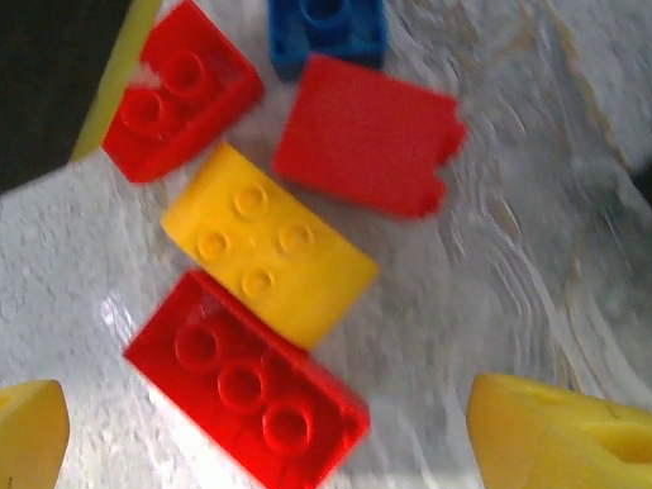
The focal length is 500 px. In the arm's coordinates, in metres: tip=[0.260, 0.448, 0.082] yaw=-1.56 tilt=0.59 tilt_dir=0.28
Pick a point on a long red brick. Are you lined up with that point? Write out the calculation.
Long red brick: at (250, 384)
Spot straight below the gripper: (293, 363)
Gap right in the picture ≈ -0.013 m
Gap up in the picture ≈ -0.006 m
Picture right, in the arm's axes = (cos(yaw), sin(yaw)) = (cos(-1.56), sin(-1.56)) = (0.011, -1.000)
Picture up, in the arm's axes = (-sin(yaw), cos(yaw)) = (1.000, 0.011)
Move = gap right × picture right + gap up × picture up = -0.013 × (0.011, -1.000) + (-0.006) × (1.000, 0.011) = (-0.006, 0.013) m
New position = tip + move = (0.260, 0.448) + (-0.006, 0.013) = (0.254, 0.461) m
Length of the move = √((-0.006)² + 0.013²) = 0.014 m
Lined up (within 0.02 m)? 0.014 < 0.02, so yes
